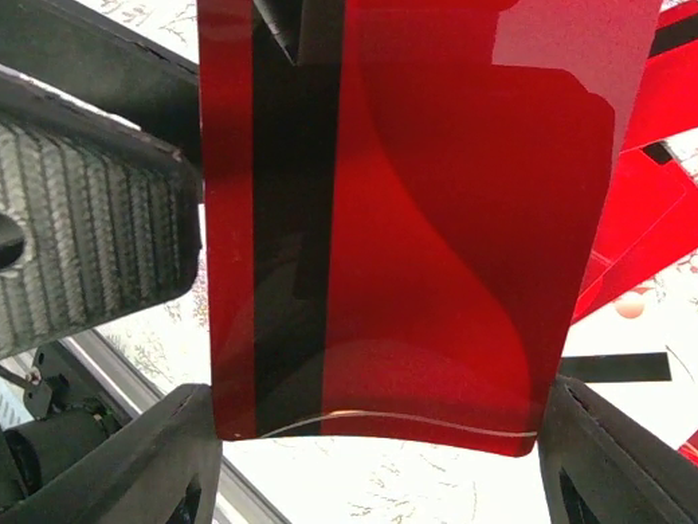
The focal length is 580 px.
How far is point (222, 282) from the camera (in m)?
0.082
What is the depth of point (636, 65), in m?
0.069
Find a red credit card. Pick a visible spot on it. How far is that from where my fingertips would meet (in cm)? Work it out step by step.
Where the fingertips would meet: at (386, 412), depth: about 9.5 cm
Red credit card: at (435, 175), depth: about 7.6 cm
Forward = object depth - fingertip depth = 7.6 - 9.5 = -1.9 cm
Right of the fingertips: about 0.6 cm
Down from the fingertips: about -3.8 cm
Distance = sqrt(forward^2 + right^2 + down^2) = sqrt((-1.9)^2 + 0.6^2 + (-3.8)^2) = 4.3 cm
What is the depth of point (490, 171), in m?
0.075
